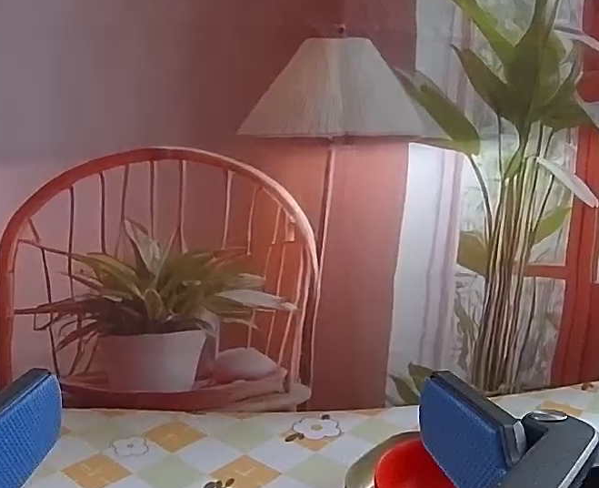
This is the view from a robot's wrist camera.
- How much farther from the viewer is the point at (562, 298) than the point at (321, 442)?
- ~236 mm
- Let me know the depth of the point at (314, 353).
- ~946 mm
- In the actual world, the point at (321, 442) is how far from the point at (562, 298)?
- ~473 mm
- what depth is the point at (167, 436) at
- ~766 mm
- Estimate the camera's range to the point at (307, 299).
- ~910 mm
